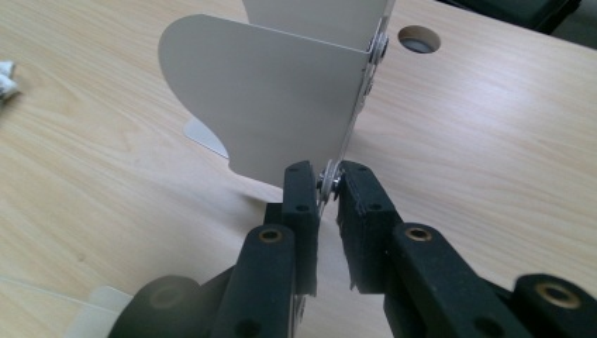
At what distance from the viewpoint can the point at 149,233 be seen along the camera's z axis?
0.234 metres

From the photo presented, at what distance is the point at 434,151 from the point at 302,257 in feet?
0.776

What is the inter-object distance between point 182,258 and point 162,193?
0.190ft

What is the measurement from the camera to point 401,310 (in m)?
0.069

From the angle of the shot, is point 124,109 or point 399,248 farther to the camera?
point 124,109

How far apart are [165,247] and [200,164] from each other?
0.242ft

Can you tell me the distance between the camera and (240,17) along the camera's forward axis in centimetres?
36.2

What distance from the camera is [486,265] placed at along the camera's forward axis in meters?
0.229

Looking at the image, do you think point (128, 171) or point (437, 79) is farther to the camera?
point (437, 79)

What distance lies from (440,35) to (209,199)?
0.319 metres

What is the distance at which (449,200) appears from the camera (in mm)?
254

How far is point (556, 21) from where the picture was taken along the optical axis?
698 mm

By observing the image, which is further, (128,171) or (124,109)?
(124,109)

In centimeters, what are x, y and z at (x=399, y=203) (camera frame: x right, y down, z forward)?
(8.3, 2.9, 25.2)

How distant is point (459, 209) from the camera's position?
0.821ft

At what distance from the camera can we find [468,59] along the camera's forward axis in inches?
13.35

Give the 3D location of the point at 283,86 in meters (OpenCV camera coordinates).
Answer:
(-0.005, -0.030, 0.110)

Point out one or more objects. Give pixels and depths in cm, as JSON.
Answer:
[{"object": "rack", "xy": [282, 106], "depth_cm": 12.4}]
